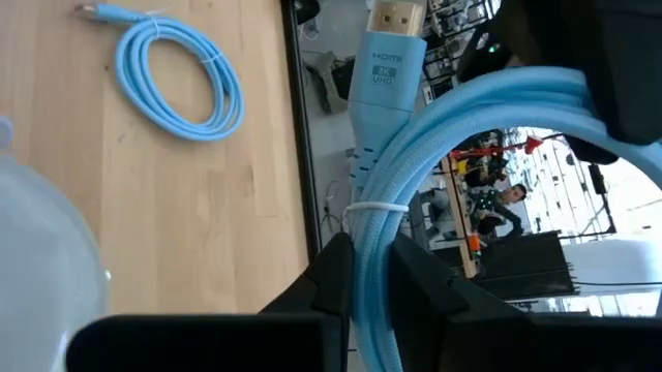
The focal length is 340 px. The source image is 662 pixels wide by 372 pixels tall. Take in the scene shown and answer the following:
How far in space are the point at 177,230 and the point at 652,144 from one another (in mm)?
343

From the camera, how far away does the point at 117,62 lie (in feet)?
1.00

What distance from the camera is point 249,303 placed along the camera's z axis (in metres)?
0.40

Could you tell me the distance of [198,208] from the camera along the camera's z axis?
0.36 m

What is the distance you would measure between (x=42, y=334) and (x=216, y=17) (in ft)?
1.36

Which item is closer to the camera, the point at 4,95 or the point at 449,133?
the point at 449,133

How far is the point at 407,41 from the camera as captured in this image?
0.314 feet

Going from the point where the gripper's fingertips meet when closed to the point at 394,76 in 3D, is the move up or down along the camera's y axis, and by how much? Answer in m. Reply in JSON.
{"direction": "up", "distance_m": 0.050}

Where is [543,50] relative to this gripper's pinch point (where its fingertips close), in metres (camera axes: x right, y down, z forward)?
(0.061, -0.065, 0.002)

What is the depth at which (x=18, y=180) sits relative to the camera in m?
0.22

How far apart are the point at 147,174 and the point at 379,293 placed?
0.29 metres

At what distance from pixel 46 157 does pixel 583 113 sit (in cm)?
31.8

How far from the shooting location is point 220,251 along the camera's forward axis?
1.225 feet

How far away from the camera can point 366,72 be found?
97 mm

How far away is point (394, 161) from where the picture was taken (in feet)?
0.31

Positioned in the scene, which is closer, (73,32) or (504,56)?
(504,56)

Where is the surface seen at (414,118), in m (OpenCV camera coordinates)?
(0.024, -0.020, 0.096)

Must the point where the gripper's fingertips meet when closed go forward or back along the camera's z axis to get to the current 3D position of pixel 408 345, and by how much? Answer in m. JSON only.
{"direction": "back", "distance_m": 0.033}

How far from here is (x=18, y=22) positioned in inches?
9.68

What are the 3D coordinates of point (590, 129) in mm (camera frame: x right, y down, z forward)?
(75, -17, 95)

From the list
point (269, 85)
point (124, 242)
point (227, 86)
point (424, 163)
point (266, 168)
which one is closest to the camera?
point (424, 163)

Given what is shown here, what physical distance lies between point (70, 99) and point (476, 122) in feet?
1.01

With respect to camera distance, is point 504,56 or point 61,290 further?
point 61,290

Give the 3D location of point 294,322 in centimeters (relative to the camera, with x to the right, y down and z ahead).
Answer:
(-0.4, 1.4, 3.4)

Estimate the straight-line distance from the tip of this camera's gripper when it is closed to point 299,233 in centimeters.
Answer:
43.1

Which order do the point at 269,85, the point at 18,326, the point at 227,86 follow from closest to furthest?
the point at 18,326 → the point at 227,86 → the point at 269,85

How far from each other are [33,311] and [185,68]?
0.920ft
